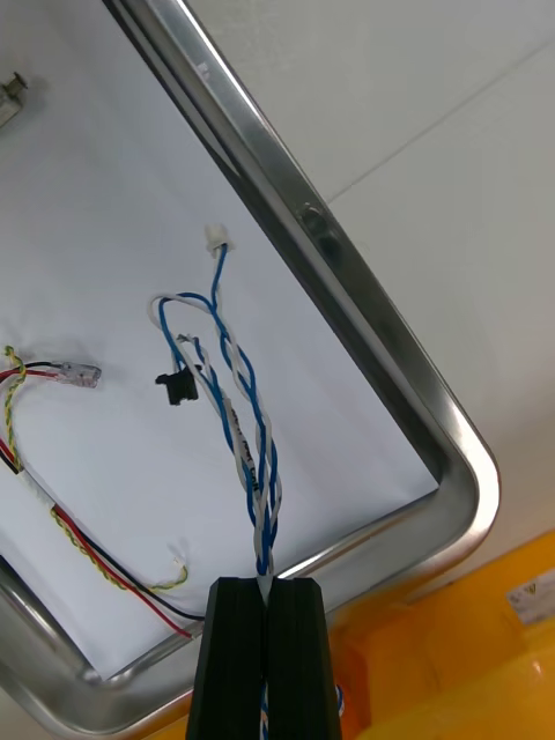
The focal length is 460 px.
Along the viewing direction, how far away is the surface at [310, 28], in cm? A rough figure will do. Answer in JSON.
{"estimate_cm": 18}
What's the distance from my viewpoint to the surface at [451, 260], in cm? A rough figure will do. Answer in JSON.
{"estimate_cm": 20}
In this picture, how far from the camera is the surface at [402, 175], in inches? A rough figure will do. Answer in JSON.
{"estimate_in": 8}
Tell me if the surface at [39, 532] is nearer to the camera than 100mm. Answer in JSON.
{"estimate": false}
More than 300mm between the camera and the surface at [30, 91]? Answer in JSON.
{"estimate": false}
